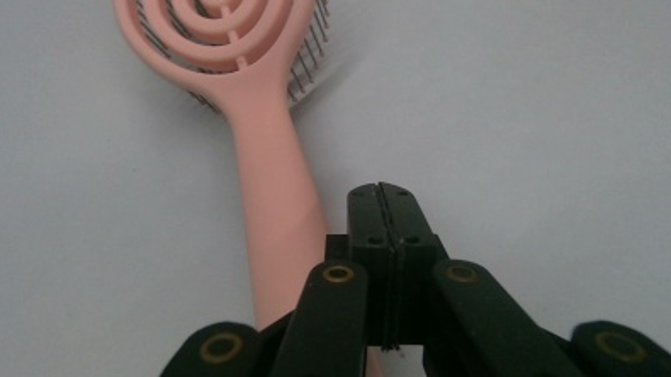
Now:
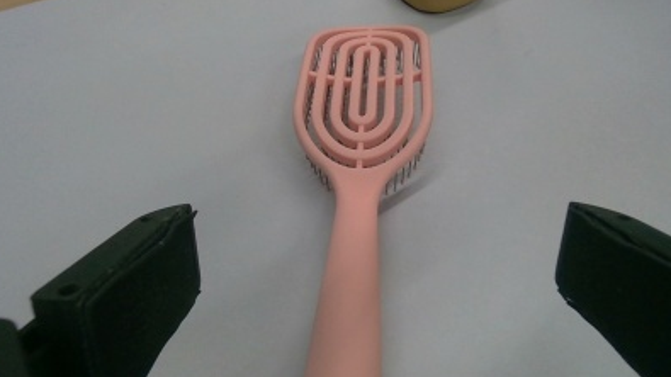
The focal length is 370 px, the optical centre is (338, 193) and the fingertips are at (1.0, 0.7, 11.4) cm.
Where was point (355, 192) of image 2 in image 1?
[249, 100]
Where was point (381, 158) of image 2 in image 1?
[268, 41]
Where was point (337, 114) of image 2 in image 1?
[184, 4]
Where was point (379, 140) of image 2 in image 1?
[255, 15]
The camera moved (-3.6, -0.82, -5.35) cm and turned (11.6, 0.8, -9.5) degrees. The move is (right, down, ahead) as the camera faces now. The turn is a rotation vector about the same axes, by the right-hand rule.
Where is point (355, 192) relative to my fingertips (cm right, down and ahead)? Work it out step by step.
In image 1: (249, 100)
Lens distortion: small
Corrected for the turn = (249, 100) rotated by (-11.6, -0.8, 9.5) degrees = (257, 163)
Shift in x = 257 − 355 = -98 px
Pixels from centre = 257 − 338 = -81 px
Depth = (focal length × move right − pixels from centre × move ahead) ÷ shift = (370 × (-3.6) − (-81) × (-5.35)) ÷ (-98) = (-1332 − 433.35) ÷ (-98) = -1765.35 ÷ (-98) = 18.0 cm
Right of the camera = (x − centre x) × depth ÷ focal length = (355 − 338) × 18.0 ÷ 370 = 0.8 cm
Down from the camera = (y − centre y) × depth ÷ focal length = (192 − 193) × 18.0 ÷ 370 = 0.0 cm
Offset = (right, down, depth) − fingertips = (0.8, 0.0, 18.0) − (1.0, 0.7, 11.4) = (-0.2, -0.7, 6.6) cm
Between the fingers? no
